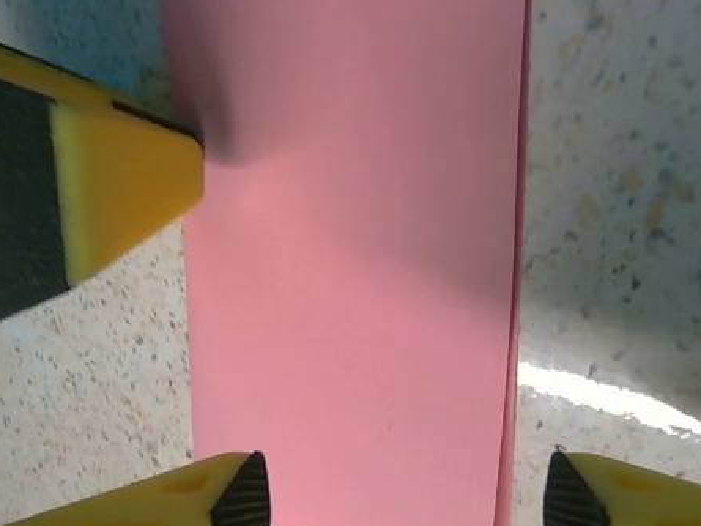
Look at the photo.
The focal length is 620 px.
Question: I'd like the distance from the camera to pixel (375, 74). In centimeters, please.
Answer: 12.6 centimeters.

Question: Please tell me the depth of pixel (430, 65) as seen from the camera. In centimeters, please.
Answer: 11.8 centimeters.

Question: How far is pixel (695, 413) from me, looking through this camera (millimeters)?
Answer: 101 millimeters.

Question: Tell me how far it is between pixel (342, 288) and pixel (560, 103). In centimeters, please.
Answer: 6.5 centimeters.

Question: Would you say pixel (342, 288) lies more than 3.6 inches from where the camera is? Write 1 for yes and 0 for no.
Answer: 1

